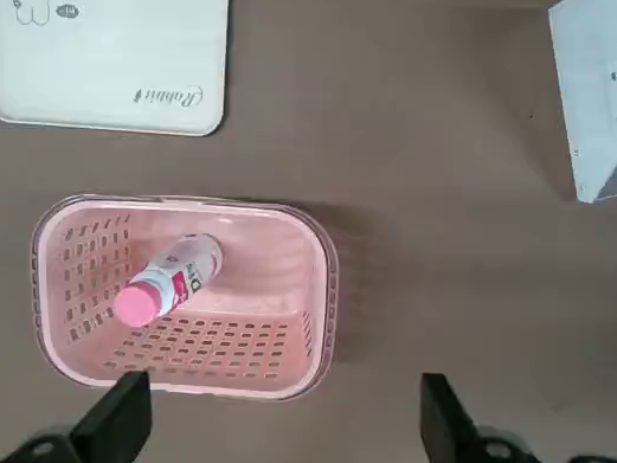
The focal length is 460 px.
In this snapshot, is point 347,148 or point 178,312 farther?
point 178,312

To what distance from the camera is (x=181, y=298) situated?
46.9 centimetres

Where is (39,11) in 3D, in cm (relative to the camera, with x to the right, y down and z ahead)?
(-33.5, -27.5, 57.1)

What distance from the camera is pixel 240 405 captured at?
2.146ft

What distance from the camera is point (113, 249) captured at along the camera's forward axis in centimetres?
56.6

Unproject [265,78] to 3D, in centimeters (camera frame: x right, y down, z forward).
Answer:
(-5.3, -19.1, 57.5)

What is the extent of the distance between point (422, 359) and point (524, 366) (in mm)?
140

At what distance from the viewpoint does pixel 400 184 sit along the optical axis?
1.934 feet

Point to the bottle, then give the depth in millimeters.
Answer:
(171, 282), 452 millimeters

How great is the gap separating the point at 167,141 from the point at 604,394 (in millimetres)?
684

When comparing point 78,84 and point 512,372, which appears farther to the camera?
point 512,372

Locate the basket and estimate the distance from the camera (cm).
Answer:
[187,384], 47.3 cm

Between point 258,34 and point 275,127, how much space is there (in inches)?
4.48

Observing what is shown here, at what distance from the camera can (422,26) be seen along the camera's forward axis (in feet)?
1.82

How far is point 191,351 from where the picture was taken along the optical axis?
53.9cm

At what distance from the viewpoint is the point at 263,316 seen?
62.1 cm

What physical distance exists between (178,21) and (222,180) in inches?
7.93

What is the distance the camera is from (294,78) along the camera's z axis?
0.57m
